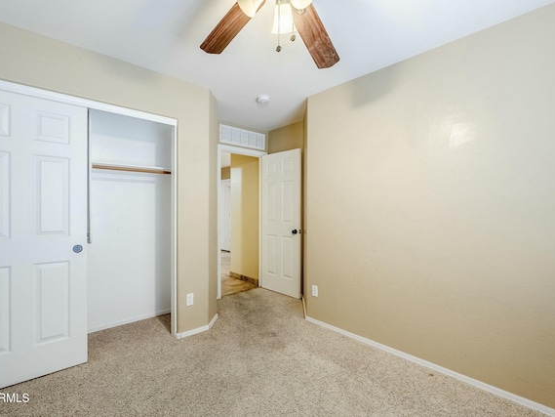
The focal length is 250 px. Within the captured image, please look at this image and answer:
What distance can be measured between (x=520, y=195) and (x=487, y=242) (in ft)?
1.17

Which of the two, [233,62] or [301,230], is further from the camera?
[301,230]

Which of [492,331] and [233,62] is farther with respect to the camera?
[233,62]

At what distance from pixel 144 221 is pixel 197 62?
1765mm

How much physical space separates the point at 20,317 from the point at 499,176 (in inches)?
136

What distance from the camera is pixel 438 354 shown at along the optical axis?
194 cm

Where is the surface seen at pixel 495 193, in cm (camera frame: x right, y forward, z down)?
(148, 172, -10)

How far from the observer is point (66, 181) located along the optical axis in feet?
6.12

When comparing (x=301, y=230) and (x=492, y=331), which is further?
(x=301, y=230)

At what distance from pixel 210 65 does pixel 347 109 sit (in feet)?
4.40

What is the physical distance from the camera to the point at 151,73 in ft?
7.29

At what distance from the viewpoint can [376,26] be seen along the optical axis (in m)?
1.71

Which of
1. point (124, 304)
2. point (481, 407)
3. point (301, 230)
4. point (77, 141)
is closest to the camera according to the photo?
point (481, 407)

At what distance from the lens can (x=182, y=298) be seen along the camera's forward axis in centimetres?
240

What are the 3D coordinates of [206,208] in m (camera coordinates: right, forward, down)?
(-0.74, 2.54, 0.00)

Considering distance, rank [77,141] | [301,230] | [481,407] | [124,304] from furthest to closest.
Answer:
1. [301,230]
2. [124,304]
3. [77,141]
4. [481,407]

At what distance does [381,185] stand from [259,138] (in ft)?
7.17

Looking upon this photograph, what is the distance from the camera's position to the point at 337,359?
207 cm

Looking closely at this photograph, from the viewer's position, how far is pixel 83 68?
1.89m

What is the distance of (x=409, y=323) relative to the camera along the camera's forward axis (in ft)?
6.84

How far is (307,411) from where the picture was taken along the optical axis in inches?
60.1

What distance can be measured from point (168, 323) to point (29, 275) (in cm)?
135

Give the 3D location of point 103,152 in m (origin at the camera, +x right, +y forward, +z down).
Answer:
(-1.80, 2.51, -0.58)
